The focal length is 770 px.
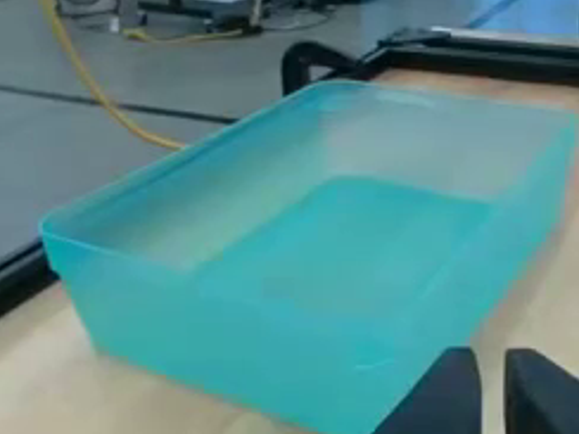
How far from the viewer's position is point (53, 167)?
2.74m

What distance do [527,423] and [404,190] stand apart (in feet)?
1.43

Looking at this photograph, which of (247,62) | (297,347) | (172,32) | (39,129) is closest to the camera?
(297,347)

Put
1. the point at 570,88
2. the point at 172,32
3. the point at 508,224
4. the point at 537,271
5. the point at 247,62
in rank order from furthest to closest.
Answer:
the point at 172,32 → the point at 247,62 → the point at 570,88 → the point at 537,271 → the point at 508,224

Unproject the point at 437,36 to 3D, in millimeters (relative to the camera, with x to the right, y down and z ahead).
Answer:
(157, -189, 795)

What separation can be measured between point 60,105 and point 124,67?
48.3 centimetres

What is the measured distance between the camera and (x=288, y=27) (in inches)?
162.52

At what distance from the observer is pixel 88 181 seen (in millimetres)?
2613

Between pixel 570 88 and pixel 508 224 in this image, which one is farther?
pixel 570 88

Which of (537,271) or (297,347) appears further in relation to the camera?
(537,271)

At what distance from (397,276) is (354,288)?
0.03 meters

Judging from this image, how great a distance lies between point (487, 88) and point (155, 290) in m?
0.47

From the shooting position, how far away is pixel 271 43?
3.93 meters

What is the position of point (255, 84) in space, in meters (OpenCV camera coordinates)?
(-0.129, -0.562, 3.348)

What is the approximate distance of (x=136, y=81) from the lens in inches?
138.58

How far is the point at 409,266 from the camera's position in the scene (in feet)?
1.41

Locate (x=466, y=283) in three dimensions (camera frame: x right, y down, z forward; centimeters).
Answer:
(7.9, 2.9, 33.2)

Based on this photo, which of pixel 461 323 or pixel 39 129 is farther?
pixel 39 129

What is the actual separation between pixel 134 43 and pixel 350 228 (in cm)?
383.7

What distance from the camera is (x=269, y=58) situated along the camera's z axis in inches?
146.35

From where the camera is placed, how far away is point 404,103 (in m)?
0.50

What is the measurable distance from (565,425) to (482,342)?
0.29 m

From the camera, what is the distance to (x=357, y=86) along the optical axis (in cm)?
51.8
